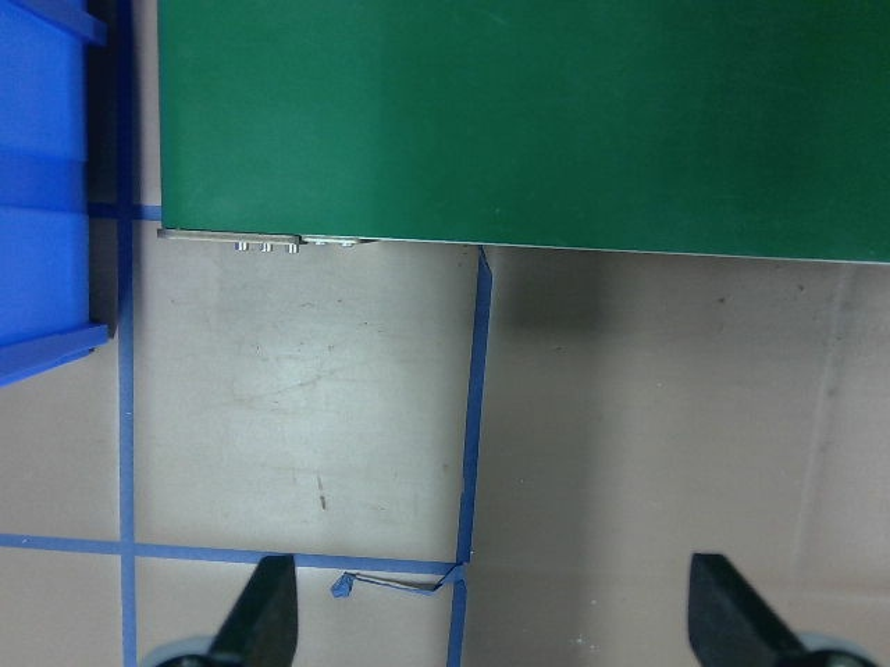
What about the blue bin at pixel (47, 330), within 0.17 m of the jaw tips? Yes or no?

no

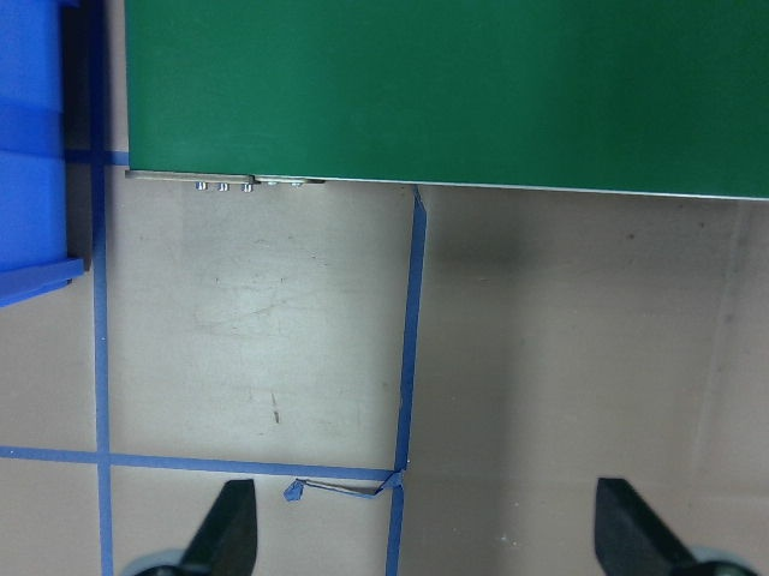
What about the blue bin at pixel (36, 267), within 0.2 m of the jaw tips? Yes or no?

no

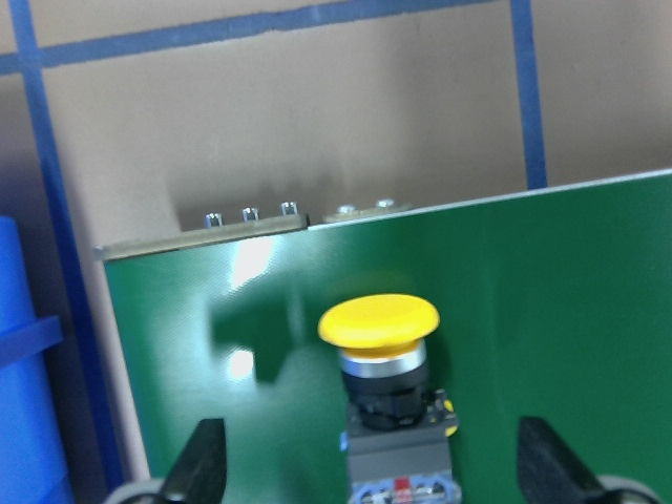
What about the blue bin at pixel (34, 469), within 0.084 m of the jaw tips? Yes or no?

no

